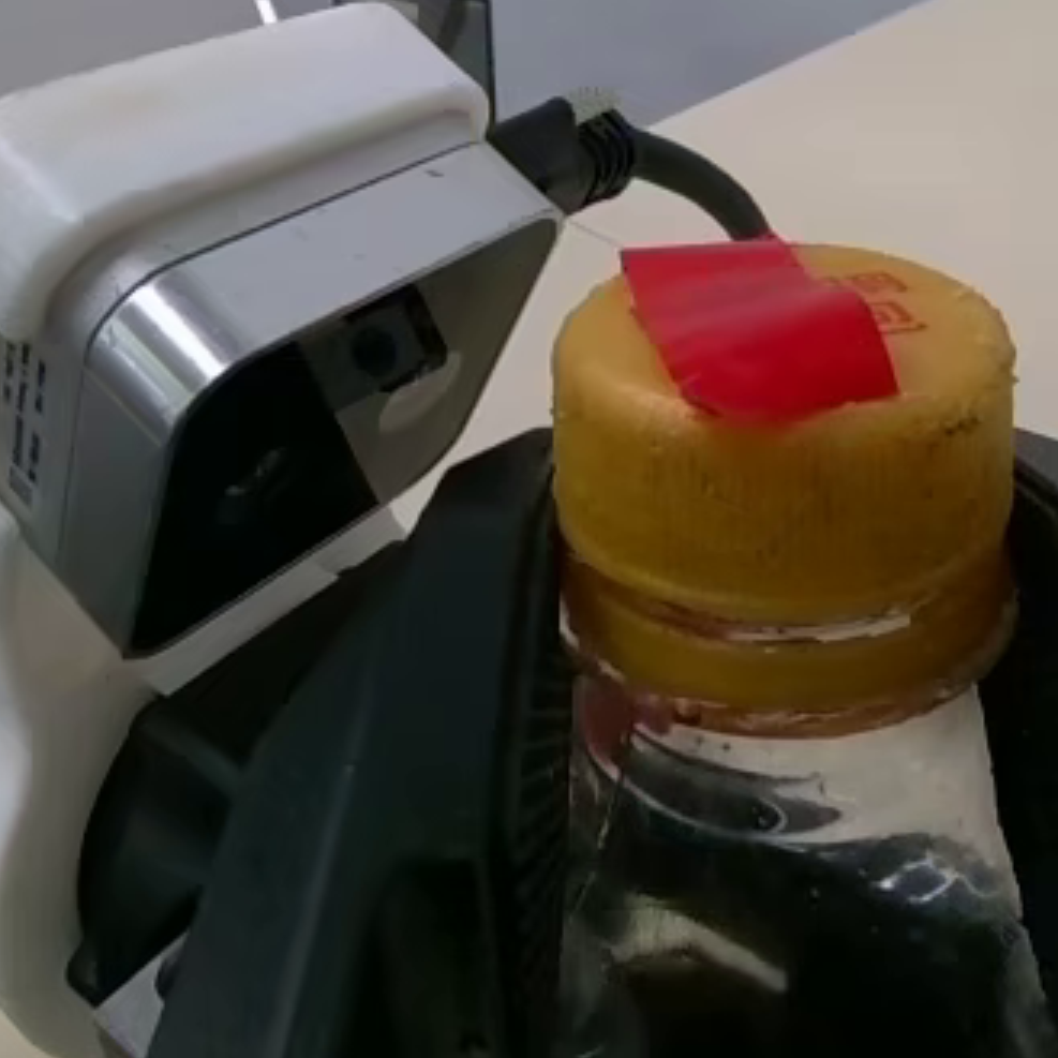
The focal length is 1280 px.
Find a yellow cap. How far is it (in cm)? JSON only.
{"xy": [718, 535], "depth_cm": 6.9}
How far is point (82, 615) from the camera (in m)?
0.12
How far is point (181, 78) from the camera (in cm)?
9.7
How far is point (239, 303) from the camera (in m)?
0.09
